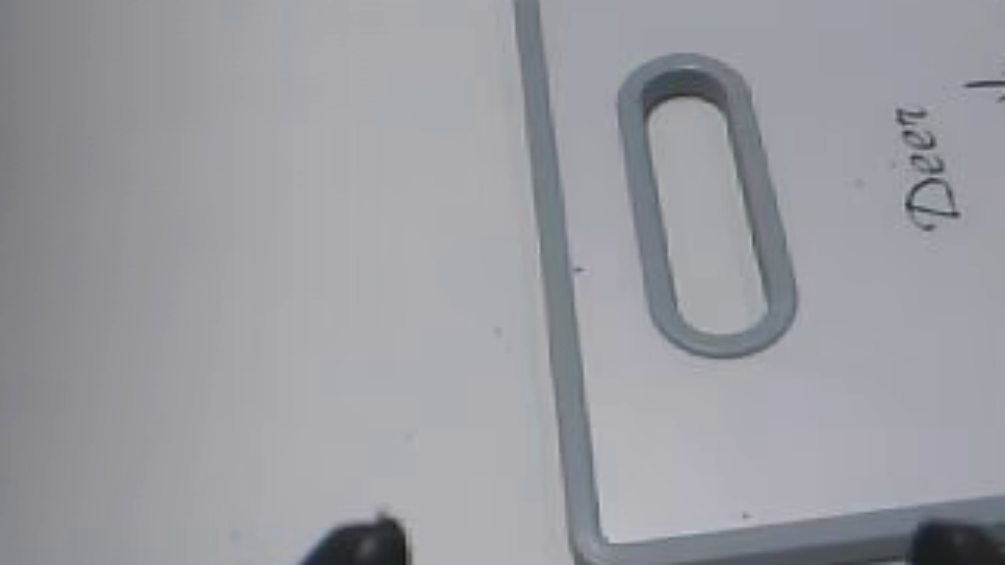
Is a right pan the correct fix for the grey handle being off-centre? yes
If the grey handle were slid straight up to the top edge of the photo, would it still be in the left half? no
